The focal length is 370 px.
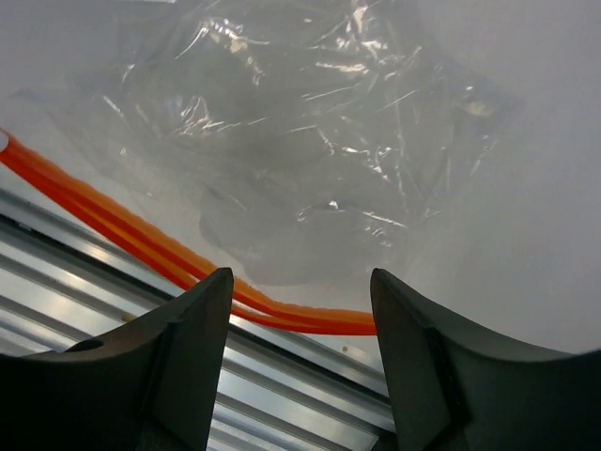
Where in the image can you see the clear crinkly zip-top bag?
[310, 151]

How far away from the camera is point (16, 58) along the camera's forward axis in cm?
23.2

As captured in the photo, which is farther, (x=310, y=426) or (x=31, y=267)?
(x=310, y=426)

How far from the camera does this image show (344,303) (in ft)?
0.917

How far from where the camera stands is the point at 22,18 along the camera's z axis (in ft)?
0.745

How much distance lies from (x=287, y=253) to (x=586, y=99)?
0.236 metres

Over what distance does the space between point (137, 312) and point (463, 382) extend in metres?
0.262

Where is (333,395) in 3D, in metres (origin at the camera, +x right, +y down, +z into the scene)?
(0.024, 0.134, 0.297)

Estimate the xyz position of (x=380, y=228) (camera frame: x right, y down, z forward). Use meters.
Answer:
(0.055, -0.001, 0.267)

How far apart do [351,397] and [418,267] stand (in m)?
0.121

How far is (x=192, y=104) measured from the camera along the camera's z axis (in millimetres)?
243

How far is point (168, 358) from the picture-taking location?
0.080 meters

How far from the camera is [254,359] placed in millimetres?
287

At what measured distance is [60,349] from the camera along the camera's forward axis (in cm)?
27.5

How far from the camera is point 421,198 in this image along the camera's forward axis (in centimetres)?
26.3

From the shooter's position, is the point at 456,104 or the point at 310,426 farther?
the point at 310,426

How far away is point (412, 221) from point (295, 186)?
89 mm
